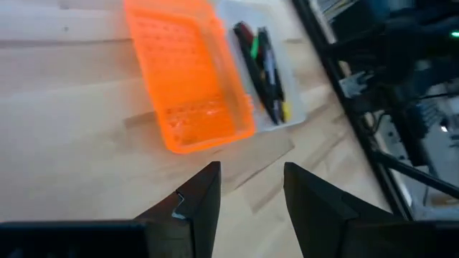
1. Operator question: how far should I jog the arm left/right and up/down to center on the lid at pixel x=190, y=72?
0.073 m left; 0.020 m up
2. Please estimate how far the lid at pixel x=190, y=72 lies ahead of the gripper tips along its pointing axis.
Around 0.261 m
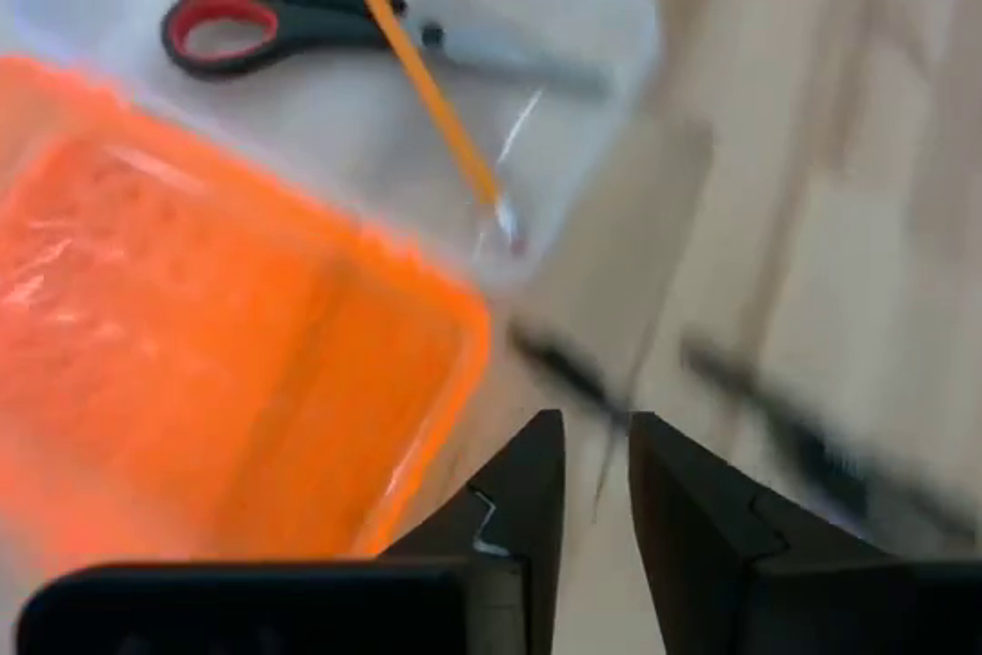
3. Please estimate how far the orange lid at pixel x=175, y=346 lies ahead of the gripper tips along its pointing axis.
Around 0.132 m
